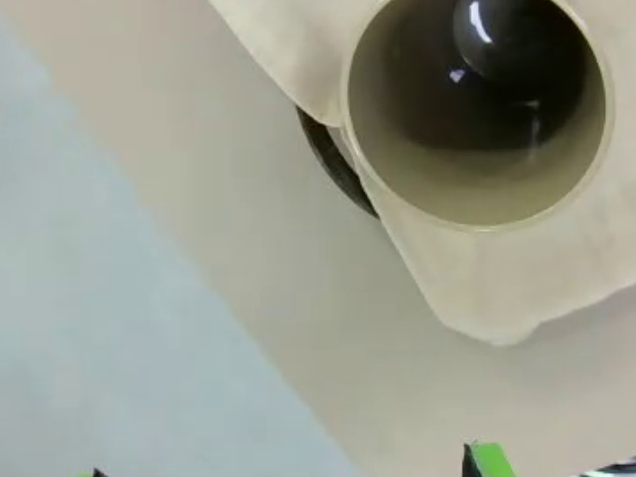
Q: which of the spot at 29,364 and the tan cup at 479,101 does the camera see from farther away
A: spot at 29,364
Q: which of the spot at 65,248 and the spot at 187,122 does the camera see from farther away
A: spot at 65,248
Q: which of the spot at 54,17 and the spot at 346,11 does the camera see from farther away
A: spot at 54,17
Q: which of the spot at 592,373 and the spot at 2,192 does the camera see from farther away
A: spot at 2,192
